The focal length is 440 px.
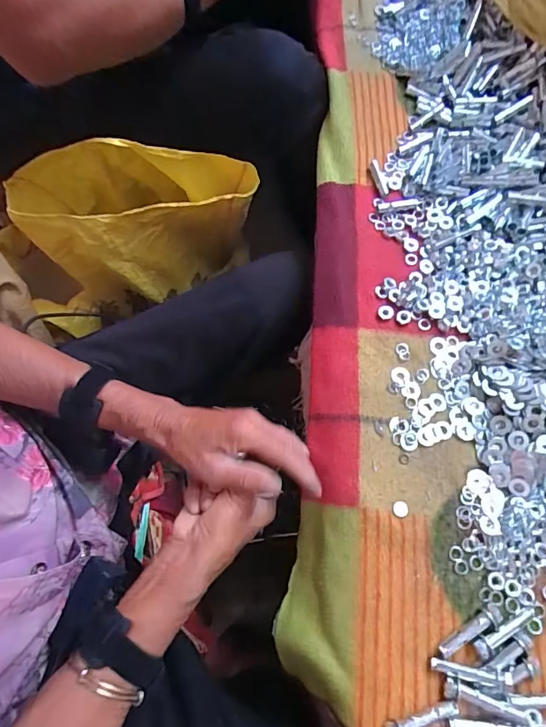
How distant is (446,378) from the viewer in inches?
16.84

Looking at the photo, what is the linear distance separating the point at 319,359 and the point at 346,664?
26.9 centimetres

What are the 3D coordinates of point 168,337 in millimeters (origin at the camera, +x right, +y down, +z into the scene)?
(-120, -29, 503)

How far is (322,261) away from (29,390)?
1.020 ft

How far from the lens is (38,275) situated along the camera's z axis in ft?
2.418

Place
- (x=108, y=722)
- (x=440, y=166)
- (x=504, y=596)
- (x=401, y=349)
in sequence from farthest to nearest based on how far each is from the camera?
(x=440, y=166) > (x=401, y=349) > (x=504, y=596) > (x=108, y=722)

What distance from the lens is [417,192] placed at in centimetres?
50.0

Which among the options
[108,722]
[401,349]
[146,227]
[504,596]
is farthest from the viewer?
[146,227]

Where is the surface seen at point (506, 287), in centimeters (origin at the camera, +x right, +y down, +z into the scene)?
(23.2, -7.5, 45.0)

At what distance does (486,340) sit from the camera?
42.7 cm

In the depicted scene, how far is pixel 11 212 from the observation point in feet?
1.784

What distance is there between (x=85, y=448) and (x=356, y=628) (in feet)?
0.936

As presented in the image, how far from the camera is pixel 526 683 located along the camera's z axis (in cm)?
33.9

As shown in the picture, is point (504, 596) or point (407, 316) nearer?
point (504, 596)

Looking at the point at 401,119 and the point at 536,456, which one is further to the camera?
the point at 401,119

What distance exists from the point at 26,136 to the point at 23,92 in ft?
0.257

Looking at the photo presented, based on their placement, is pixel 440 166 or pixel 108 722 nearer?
pixel 108 722

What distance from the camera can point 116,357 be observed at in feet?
1.644

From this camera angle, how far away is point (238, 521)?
0.348 metres

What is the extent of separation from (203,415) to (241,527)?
99 millimetres

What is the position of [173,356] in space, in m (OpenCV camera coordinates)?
(-0.115, -0.007, 0.504)

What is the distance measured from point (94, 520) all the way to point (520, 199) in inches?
20.75

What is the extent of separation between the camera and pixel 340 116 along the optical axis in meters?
0.538
